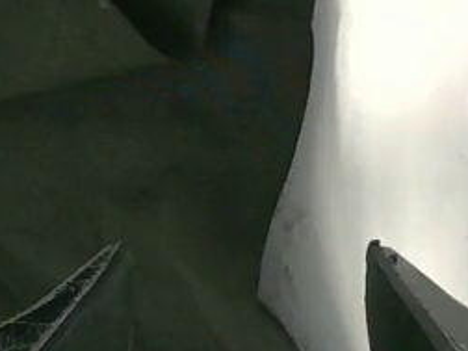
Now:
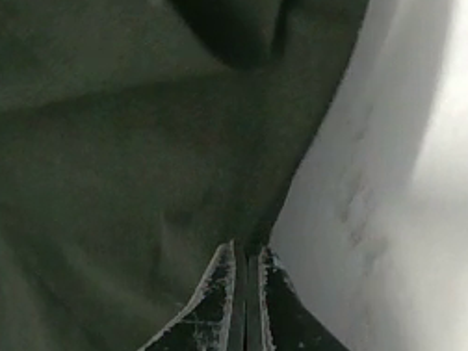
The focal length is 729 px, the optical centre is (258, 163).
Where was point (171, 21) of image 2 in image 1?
[114, 27]
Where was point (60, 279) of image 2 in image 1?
[2, 271]
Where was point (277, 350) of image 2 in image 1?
on the gripper
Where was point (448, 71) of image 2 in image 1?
[347, 65]
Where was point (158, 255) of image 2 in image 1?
[98, 239]
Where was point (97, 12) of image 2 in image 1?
[44, 20]
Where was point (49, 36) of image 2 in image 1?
out of view
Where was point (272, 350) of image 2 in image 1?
on the gripper
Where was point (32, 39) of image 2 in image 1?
out of view
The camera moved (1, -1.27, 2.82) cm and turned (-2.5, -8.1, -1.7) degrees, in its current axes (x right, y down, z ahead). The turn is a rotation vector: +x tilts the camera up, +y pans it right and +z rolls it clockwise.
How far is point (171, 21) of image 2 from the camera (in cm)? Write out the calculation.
Match in image 1: (114, 27)
Lens distortion: small
Without the rotation = (114, 27) rotated by (2.5, 8.1, 1.7) degrees = (223, -6)
Disparity in x = 223 - 171 = 52 px
Pixels from centre = 223 - 258 = -35 px
Depth = (focal length · move right - pixels from centre · move ahead) / disparity = (729 · 1 - (-35) · 2.82) / 52 = (729 - (-98.7)) / 52 = 827.7 / 52 = 15.9 cm
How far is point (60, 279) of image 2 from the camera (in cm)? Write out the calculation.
Match in image 1: (2, 271)
Lens distortion: small
Without the rotation = (2, 271) rotated by (2.5, 8.1, 1.7) degrees = (112, 229)
Disparity in x = 112 - 60 = 52 px
Pixels from centre = 112 - 258 = -146 px
Depth = (focal length · move right - pixels from centre · move ahead) / disparity = (729 · 1 - (-146) · 2.82) / 52 = (729 - (-411.72)) / 52 = 1140.72 / 52 = 21.9 cm
